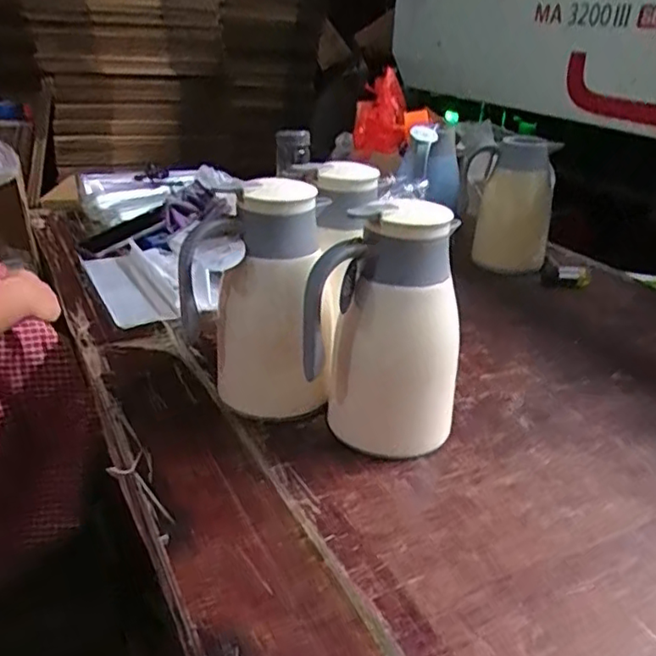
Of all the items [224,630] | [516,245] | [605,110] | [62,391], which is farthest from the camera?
[605,110]

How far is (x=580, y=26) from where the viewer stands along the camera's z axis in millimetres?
2055

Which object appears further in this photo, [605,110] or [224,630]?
[605,110]

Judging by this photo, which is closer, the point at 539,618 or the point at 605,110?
the point at 539,618

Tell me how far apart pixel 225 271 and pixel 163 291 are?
16.48 inches

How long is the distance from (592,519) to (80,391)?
68.9 centimetres

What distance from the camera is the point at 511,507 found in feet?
1.976

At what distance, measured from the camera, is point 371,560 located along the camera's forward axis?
53.1cm

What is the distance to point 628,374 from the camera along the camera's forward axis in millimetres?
852

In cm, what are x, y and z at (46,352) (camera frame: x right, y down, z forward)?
(-38.3, 3.3, 85.2)

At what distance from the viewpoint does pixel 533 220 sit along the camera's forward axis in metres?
1.128

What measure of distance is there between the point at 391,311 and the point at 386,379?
7.5 cm

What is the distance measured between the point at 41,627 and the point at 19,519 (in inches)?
13.82

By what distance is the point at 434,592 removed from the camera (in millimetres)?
506

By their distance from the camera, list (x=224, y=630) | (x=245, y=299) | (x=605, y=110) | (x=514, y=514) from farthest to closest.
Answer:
(x=605, y=110), (x=245, y=299), (x=514, y=514), (x=224, y=630)

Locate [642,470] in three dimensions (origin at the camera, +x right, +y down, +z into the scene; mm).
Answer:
(331, 150, 659)

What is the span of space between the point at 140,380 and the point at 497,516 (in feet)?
1.386

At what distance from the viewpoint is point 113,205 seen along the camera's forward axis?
1256mm

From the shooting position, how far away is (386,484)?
0.621 meters

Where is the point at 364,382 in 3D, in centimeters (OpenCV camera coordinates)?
(3.7, 5.6, 64.0)

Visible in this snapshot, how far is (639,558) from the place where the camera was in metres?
0.550

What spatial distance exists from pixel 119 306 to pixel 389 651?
74.7 cm

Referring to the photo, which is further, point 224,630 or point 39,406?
point 39,406
